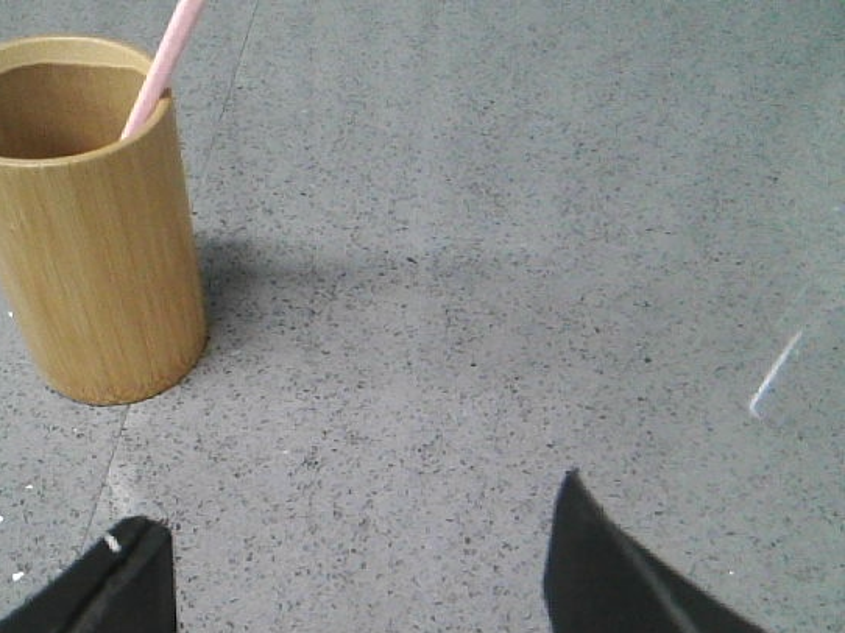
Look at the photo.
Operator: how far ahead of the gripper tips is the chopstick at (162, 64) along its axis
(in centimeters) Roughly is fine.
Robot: 18 centimeters.
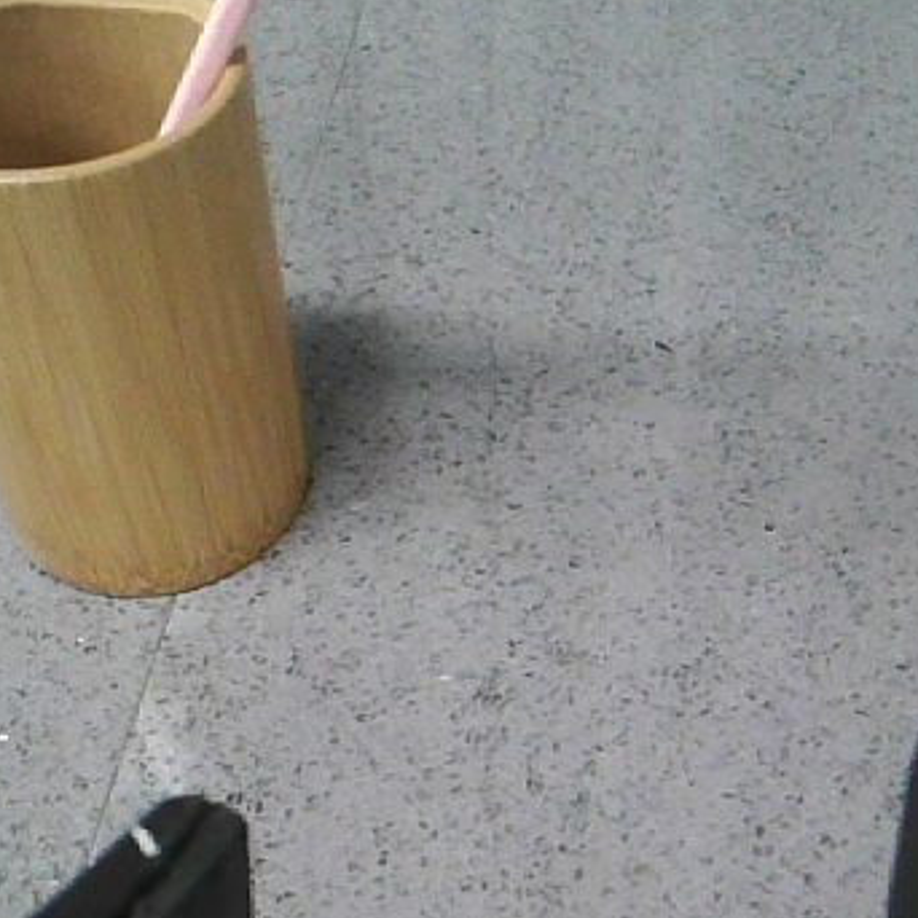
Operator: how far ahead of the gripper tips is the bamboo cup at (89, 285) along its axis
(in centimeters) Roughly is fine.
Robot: 16 centimeters.
